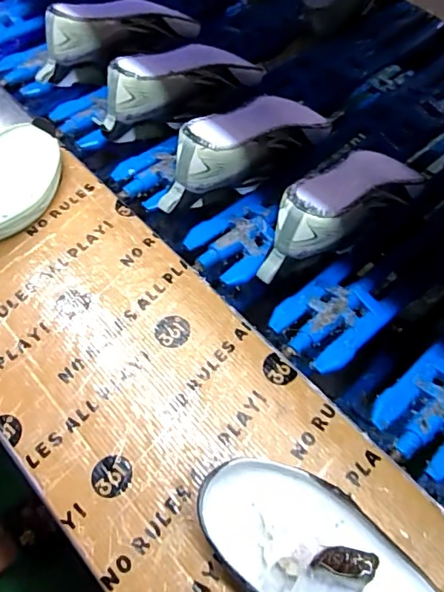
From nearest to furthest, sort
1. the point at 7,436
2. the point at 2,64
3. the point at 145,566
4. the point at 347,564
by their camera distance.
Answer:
1. the point at 347,564
2. the point at 145,566
3. the point at 7,436
4. the point at 2,64

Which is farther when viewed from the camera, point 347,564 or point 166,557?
point 166,557

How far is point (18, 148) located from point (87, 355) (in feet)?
0.838

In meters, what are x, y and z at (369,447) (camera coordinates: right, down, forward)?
(0.127, 0.130, 0.431)

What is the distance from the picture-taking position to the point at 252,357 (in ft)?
1.545

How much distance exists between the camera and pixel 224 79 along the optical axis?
66.5cm

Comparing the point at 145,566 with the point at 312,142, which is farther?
the point at 312,142

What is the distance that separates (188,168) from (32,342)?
237mm

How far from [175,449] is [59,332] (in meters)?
0.158

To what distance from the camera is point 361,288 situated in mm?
556

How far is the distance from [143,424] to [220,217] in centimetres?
27.0

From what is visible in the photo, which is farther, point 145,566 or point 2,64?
point 2,64

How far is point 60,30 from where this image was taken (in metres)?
0.645

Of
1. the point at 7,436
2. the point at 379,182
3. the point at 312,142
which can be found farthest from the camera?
the point at 312,142

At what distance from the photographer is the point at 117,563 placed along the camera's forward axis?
387 mm

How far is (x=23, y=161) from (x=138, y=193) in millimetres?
132

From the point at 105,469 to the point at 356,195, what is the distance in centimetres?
35.7

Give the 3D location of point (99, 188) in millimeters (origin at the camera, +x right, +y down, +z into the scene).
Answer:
(-137, -120, 568)

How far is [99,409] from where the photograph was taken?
0.444 m

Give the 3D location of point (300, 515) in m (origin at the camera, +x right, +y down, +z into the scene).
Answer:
(0.060, 0.169, 0.386)

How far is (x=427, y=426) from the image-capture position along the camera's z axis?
0.466 m

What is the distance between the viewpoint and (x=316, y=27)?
2.536 feet

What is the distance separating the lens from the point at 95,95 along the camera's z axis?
2.310 ft
